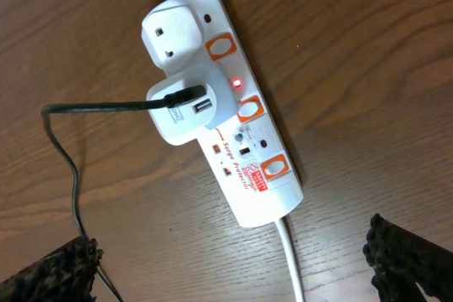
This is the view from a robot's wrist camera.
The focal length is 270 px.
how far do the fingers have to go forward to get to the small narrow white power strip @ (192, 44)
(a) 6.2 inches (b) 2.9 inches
a
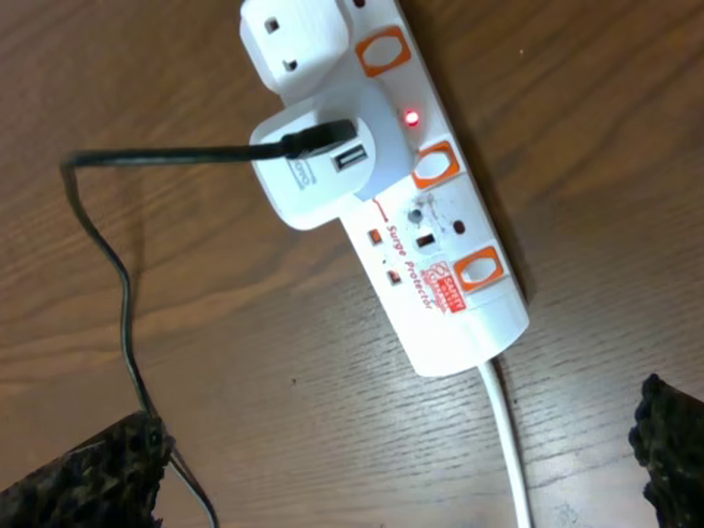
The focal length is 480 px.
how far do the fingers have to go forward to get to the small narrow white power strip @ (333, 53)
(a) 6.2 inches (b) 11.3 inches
a
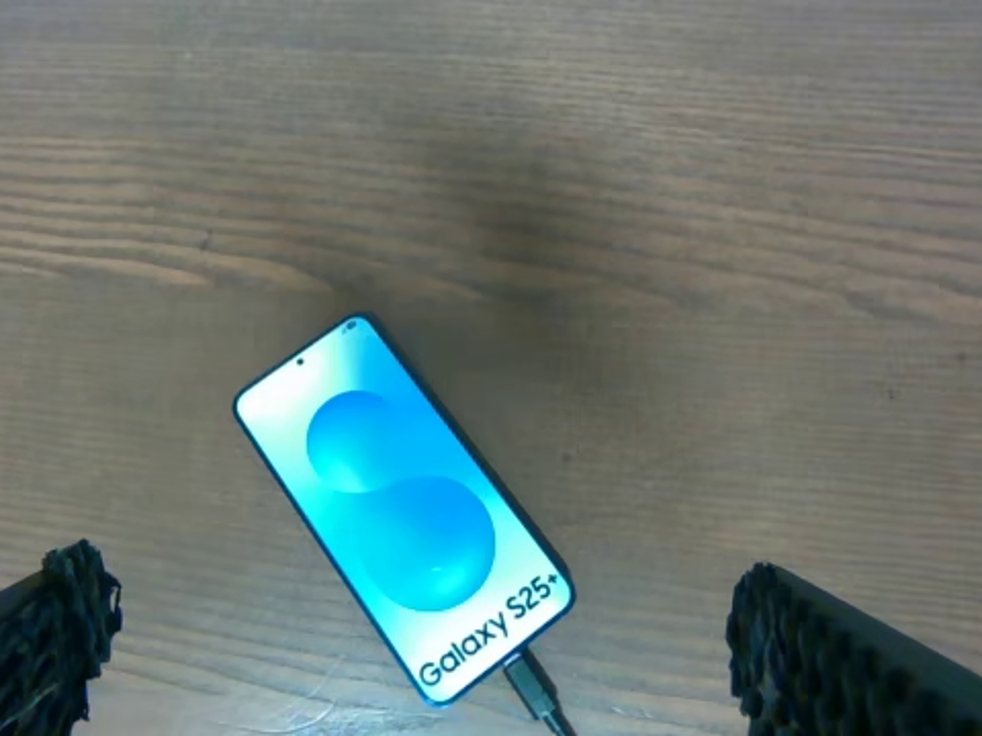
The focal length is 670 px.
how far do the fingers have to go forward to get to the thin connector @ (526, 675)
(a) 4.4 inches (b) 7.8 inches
a
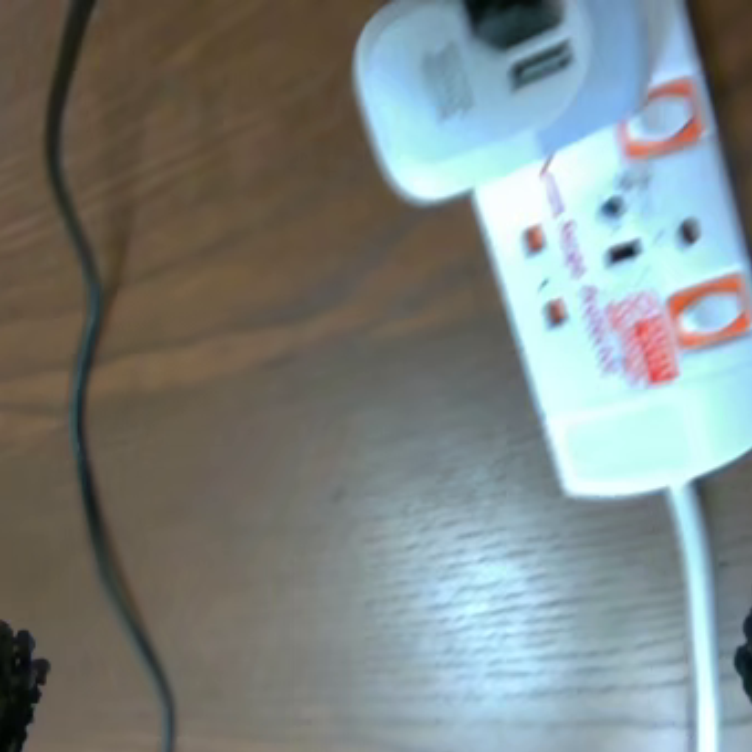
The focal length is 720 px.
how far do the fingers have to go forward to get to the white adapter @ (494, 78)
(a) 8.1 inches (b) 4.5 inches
b
